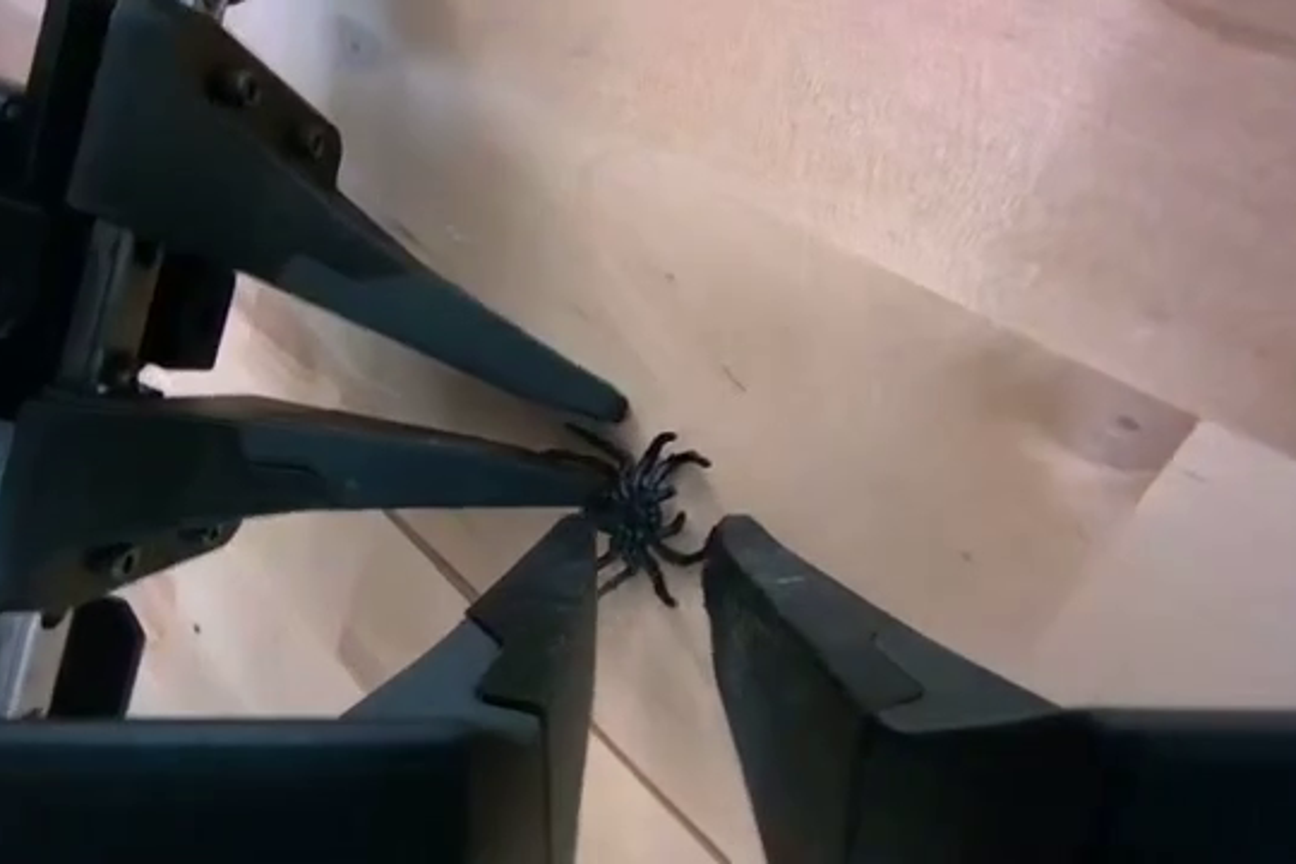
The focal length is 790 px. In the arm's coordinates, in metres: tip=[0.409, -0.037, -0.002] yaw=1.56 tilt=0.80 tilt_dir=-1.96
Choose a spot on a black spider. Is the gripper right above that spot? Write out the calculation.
Black spider: pixel (646, 510)
Where the gripper would land: (668, 561)
Error right in the picture ≈ -0.002 m
Error up in the picture ≈ 0.007 m
Picture right, in the arm's axes = (cos(yaw), sin(yaw)) = (cos(1.56), sin(1.56)) = (0.011, 1.000)
Picture up, in the arm's axes = (-sin(yaw), cos(yaw)) = (-1.000, 0.011)
Move = error right × picture right + error up × picture up = -0.002 × (0.011, 1.000) + 0.007 × (-1.000, 0.011) = (-0.007, -0.002) m
Target = tip + move = (0.409, -0.037) + (-0.007, -0.002) = (0.402, -0.039) m
Distance to move = √((-0.007)² + (-0.002)²) = 0.007 m
Lined up (within 0.02 m)? 0.007 < 0.02, so yes
